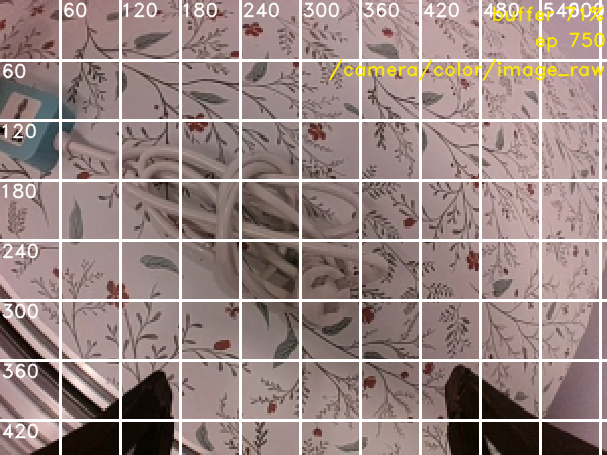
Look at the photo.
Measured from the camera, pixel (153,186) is 20.0 centimetres away.
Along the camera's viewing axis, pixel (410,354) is 24.2 centimetres out.
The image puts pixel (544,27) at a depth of 36.5 centimetres.
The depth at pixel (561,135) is 33.4 centimetres.
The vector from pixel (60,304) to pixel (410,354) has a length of 27.0 centimetres.
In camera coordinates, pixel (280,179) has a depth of 19.6 centimetres.
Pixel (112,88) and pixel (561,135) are 51.3 centimetres apart.
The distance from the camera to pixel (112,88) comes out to 19.8 centimetres.
